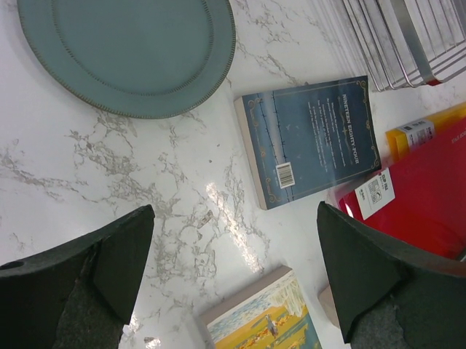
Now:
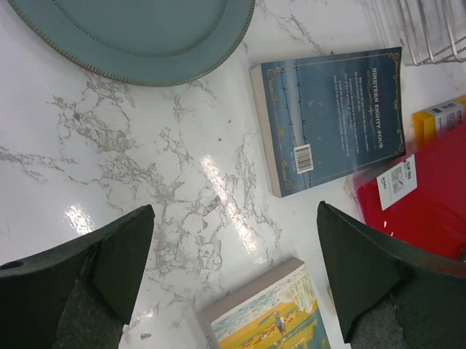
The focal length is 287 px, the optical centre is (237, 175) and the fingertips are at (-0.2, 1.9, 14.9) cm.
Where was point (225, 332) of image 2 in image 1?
[220, 334]
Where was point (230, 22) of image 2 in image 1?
[215, 64]
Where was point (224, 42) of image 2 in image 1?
[210, 80]
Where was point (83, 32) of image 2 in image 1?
[95, 79]
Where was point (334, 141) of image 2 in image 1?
[312, 158]
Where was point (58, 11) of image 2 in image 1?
[74, 62]
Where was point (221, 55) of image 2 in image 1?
[208, 91]
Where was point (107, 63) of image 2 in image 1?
[114, 102]
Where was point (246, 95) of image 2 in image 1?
[232, 122]
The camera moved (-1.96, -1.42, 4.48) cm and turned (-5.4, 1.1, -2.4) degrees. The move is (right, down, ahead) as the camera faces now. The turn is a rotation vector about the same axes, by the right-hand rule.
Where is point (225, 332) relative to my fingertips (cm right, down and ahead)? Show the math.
In image 1: (220, 334)
Lens distortion: small
With the camera's turn undone = (220, 334) rotated by (5.4, -1.1, 2.4) degrees = (210, 300)
Parallax in y = 300 - 332 = -32 px
Pixels from centre = 300 - 175 = 125 px
Depth = (focal length * move down - pixels from centre * move ahead) / parallax = (287 * (-1.42) - 125 * 4.48) / (-32) = (-407.54 - 560) / (-32) = -967.54 / (-32) = 30.2 cm
Right of the camera: about -1.2 cm
Down from the camera: about 16.7 cm
Offset = (right, down, depth) - fingertips = (-1.2, 16.7, 30.2) - (-0.2, 1.9, 14.9) = (-1.0, 14.8, 15.3) cm
Between the fingers? no
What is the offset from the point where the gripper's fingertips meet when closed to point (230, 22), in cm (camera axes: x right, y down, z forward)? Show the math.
In image 1: (215, 64)
Lens distortion: small
With the camera's turn undone = (215, 64) rotated by (5.4, -1.1, 2.4) degrees = (214, 30)
Parallax in x = 214 - 230 = -16 px
Pixels from centre = 214 - 237 = -23 px
Depth = (focal length * move right - pixels from centre * move ahead) / parallax = (287 * (-1.96) - (-23) * 4.48) / (-16) = (-562.52 - (-103.04)) / (-16) = -459.48 / (-16) = 28.7 cm
Right of the camera = (x - centre x) * depth / focal length = (230 - 237) * 28.7 / 287 = -0.7 cm
Down from the camera = (y - centre y) * depth / focal length = (22 - 175) * 28.7 / 287 = -15.3 cm
Offset = (right, down, depth) - fingertips = (-0.7, -15.3, 28.7) - (-0.2, 1.9, 14.9) = (-0.5, -17.2, 13.8) cm
Between the fingers? no
